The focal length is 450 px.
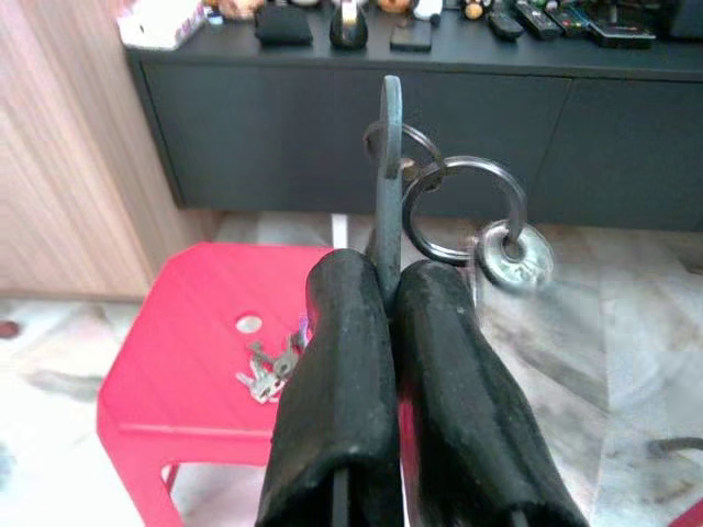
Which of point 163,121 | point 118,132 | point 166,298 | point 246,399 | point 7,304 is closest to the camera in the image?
point 246,399

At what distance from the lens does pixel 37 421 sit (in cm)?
90.0

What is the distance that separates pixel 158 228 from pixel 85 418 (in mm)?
417

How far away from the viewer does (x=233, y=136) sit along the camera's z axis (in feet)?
2.908

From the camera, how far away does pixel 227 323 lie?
52.8 centimetres

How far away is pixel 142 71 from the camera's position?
0.781 meters

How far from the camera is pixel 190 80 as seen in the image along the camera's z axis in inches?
32.24

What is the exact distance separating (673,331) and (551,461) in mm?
1289

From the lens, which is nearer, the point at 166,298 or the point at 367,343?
the point at 367,343

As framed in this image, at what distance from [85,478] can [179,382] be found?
1.779 ft

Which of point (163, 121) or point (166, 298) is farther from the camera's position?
point (163, 121)

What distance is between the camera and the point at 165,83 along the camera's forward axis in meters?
0.823

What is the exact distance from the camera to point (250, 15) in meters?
0.920

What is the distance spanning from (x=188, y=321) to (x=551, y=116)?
0.732 m

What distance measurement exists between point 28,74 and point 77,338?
2.084 ft

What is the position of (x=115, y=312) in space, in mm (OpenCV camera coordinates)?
(-600, 128, 1117)

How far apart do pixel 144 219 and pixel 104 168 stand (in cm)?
12.3

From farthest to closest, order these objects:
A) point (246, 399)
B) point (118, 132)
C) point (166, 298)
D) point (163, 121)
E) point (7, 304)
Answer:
point (7, 304) → point (163, 121) → point (118, 132) → point (166, 298) → point (246, 399)

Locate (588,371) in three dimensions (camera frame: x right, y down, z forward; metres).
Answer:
(0.527, 0.249, 1.001)

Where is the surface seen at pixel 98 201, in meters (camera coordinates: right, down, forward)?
(-0.469, -0.110, 0.813)

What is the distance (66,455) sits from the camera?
2.790 feet

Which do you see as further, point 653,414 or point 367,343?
point 653,414

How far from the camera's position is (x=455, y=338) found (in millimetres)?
68
